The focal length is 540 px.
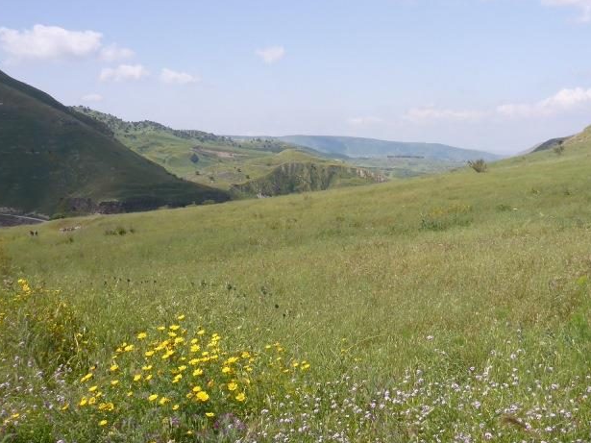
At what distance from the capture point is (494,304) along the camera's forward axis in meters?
8.26

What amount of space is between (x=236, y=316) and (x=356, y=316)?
189 cm

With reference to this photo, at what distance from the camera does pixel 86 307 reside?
897cm

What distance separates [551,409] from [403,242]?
13825mm

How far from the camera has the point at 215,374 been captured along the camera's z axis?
5147 mm

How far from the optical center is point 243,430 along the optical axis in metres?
4.33

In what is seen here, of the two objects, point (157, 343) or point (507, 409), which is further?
point (157, 343)

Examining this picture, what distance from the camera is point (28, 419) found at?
4617 millimetres

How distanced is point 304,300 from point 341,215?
784 inches

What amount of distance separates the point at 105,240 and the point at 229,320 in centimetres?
2678

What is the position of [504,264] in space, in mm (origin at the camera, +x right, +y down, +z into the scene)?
(4341, 906, 10976)

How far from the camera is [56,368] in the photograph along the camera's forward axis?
22.6 ft

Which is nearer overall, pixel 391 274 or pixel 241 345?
pixel 241 345

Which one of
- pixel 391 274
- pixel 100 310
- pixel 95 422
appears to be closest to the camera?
pixel 95 422

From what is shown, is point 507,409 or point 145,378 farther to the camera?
point 145,378

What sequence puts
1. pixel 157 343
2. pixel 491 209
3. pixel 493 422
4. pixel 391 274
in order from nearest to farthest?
pixel 493 422
pixel 157 343
pixel 391 274
pixel 491 209

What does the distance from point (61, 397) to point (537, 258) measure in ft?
31.1

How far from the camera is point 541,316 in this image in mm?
7246

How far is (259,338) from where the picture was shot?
7.03 meters

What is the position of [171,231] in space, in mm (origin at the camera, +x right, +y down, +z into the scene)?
(-7505, 666, 33677)

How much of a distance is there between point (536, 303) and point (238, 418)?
5.31 m

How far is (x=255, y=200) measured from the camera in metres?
52.9

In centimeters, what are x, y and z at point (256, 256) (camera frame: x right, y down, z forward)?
(-136, 125, 1916)
